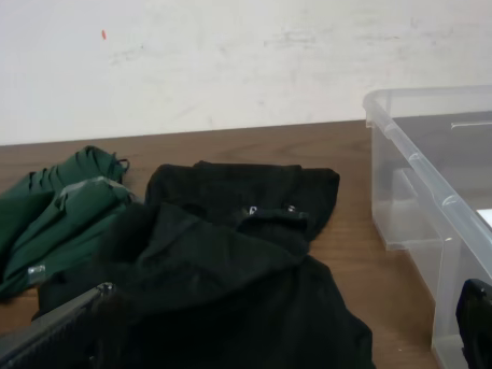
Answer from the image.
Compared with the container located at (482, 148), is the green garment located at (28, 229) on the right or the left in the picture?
left
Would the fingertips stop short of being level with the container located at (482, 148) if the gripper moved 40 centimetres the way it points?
Nope.
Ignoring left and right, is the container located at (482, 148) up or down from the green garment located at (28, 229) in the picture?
up
